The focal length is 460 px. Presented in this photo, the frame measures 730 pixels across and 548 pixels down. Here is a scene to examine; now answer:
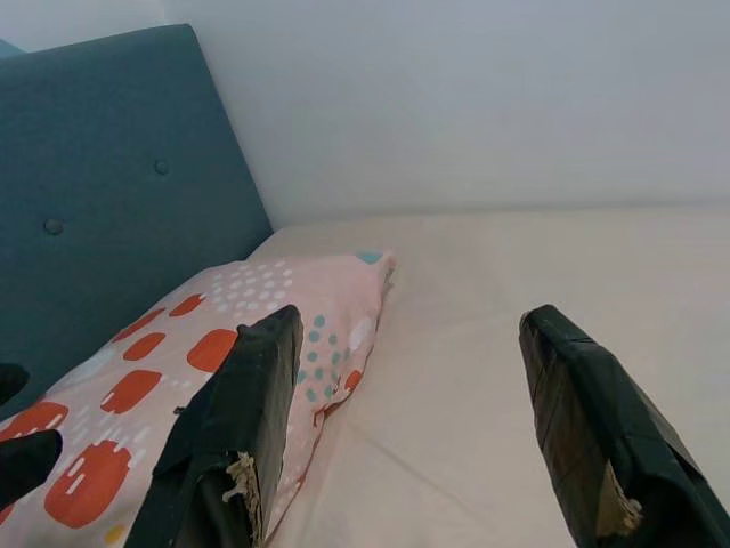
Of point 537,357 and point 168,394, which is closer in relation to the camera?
point 537,357

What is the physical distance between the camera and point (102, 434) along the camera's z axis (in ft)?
1.42

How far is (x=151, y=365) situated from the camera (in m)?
0.50

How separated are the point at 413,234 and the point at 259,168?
1.231ft

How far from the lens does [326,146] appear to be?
2.984ft

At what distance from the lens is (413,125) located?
83.0 cm

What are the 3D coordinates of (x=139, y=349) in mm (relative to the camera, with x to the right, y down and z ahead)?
(-257, 91, 531)

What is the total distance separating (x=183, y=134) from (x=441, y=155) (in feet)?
1.54

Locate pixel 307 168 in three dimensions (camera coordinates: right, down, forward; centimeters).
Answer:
(-11.7, -20.8, 95.1)

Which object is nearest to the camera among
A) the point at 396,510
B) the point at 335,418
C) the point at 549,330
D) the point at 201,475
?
the point at 201,475

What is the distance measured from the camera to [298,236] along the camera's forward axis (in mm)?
969

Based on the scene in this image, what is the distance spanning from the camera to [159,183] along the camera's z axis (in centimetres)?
79.0

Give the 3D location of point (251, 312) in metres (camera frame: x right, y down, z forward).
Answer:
(-0.134, 0.049, 0.552)

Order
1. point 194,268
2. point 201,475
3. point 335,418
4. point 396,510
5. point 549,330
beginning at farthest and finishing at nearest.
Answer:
point 194,268, point 335,418, point 396,510, point 549,330, point 201,475

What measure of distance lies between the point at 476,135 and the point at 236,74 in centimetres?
47.0

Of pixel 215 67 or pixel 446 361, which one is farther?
pixel 215 67

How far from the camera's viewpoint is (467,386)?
543 mm

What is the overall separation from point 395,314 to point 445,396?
179mm

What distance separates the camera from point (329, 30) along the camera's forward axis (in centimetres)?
79.2

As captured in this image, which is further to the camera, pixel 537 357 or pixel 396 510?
pixel 396 510

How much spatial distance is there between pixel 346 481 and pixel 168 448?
18.04 inches

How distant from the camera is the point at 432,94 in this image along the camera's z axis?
2.594 ft

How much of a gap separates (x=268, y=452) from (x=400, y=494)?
1.396ft
